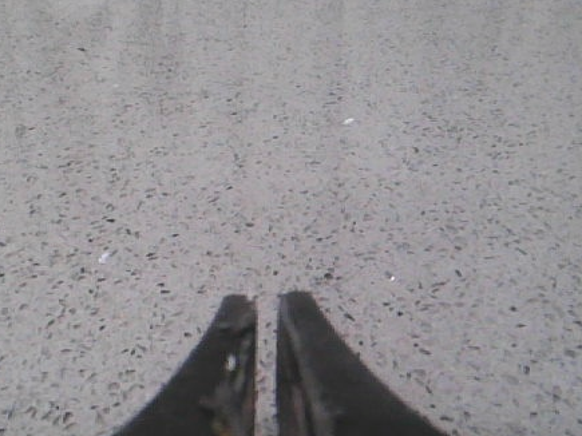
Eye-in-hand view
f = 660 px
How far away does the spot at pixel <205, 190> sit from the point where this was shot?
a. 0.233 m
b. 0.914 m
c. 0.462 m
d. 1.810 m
a
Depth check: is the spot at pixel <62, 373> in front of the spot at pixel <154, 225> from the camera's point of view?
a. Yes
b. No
a
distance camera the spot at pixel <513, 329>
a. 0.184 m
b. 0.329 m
a
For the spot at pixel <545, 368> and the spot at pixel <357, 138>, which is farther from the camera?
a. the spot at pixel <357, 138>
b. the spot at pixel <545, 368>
a
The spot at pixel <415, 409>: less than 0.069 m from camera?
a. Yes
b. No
b
